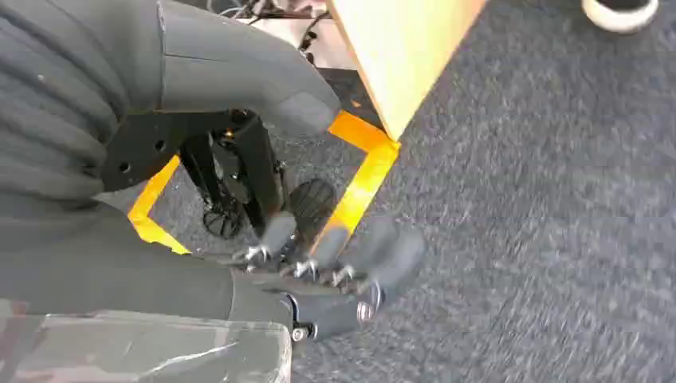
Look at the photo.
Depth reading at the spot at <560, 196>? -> Approximately 57.8 cm
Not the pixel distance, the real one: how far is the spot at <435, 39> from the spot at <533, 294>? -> Approximately 46.1 cm
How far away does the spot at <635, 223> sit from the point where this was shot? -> Approximately 53.3 cm
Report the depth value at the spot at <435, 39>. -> Approximately 61.3 cm
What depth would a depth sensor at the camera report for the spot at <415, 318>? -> Approximately 58.5 cm
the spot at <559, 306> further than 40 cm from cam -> Yes
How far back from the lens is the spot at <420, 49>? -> Approximately 58.3 cm
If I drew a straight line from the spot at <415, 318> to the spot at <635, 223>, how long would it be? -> Approximately 37.5 cm
